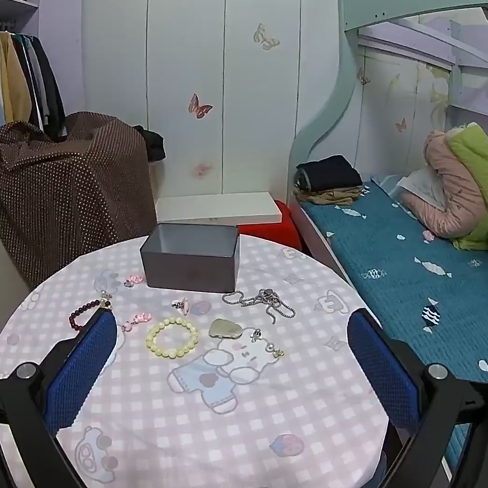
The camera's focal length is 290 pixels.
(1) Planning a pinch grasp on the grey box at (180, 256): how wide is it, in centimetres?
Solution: Approx. 14.6 cm.
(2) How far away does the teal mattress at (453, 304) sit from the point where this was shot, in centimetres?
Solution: Approx. 72.1 cm.
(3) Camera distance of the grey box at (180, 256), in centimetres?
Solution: Approx. 41.1 cm.
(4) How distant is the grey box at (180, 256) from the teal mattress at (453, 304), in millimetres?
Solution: Approx. 888 mm.
